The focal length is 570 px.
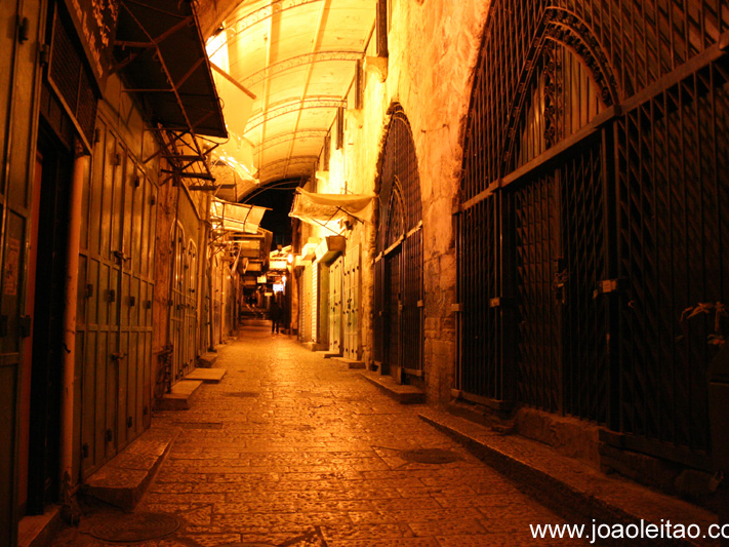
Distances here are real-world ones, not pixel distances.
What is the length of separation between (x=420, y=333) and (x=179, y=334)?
411 centimetres

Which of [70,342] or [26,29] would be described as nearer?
[26,29]

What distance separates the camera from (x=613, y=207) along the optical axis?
166 inches

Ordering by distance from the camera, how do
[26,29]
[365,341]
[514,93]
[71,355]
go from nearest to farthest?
[26,29] < [71,355] < [514,93] < [365,341]

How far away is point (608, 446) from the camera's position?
409 cm

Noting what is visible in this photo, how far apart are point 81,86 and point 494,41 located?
4.74 m

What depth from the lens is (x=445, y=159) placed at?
796cm

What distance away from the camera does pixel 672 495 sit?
11.4 feet

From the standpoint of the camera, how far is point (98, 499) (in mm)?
3908

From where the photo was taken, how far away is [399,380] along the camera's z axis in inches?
403

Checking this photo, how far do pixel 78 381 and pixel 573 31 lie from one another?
476cm

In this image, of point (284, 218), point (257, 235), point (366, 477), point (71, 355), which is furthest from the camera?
point (284, 218)

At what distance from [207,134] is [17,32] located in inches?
171

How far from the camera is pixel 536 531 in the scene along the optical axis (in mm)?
3727

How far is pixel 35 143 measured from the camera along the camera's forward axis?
2.86m

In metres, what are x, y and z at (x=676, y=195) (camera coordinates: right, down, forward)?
(1.96, -0.49, 3.62)

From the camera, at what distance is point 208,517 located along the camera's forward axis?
387 cm

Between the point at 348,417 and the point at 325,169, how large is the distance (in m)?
16.2

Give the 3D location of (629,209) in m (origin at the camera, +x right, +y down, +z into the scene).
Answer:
(1.85, -0.45, 4.02)

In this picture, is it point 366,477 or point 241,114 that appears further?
point 241,114

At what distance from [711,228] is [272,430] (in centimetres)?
507

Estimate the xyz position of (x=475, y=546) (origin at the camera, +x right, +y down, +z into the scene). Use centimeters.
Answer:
(67, 165, 345)

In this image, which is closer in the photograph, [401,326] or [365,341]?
[401,326]
